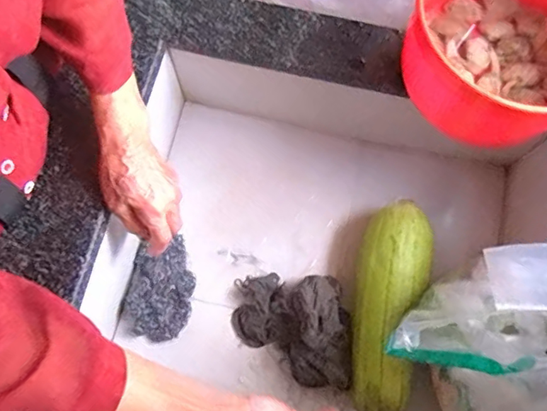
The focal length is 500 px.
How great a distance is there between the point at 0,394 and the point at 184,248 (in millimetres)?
336

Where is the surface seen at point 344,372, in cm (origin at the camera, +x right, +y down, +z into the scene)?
(8.4, 19.9, 59.5)

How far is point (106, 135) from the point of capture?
0.47 metres

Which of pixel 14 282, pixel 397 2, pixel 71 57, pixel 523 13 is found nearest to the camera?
pixel 14 282

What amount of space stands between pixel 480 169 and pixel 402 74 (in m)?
0.26

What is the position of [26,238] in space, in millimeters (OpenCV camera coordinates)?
(-242, 32, 492)

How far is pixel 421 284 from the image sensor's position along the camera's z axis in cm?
59.4

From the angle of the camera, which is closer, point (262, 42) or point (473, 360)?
point (473, 360)

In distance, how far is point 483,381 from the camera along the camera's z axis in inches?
19.49

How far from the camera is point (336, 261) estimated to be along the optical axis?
690 mm

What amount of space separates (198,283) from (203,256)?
3.7 centimetres

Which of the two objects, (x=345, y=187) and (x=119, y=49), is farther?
(x=345, y=187)

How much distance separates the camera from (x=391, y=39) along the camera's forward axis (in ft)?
1.89

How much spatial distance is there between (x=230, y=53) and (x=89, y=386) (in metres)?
0.38

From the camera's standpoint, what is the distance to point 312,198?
714 millimetres

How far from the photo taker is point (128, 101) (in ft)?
1.57

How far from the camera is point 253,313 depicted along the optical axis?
637 mm

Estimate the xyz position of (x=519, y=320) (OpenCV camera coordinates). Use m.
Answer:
(0.235, 0.110, 0.479)

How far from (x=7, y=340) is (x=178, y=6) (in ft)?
1.32

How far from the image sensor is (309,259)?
684 millimetres

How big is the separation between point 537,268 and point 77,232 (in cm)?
40.2

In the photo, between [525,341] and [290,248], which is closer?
[525,341]

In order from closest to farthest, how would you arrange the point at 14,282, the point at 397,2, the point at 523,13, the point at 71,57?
the point at 14,282
the point at 71,57
the point at 523,13
the point at 397,2
